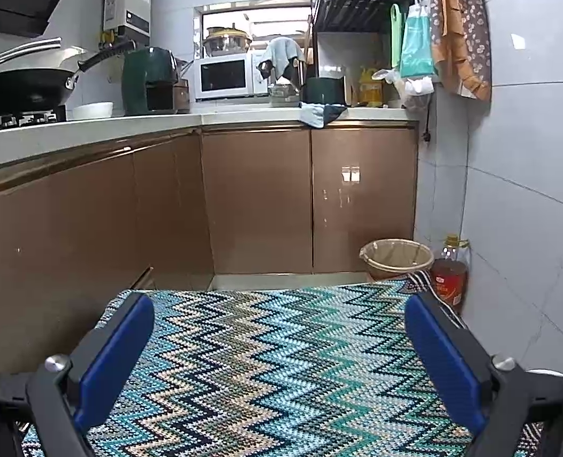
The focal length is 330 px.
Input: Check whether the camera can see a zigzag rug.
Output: yep
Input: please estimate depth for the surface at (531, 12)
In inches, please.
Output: 21.5in
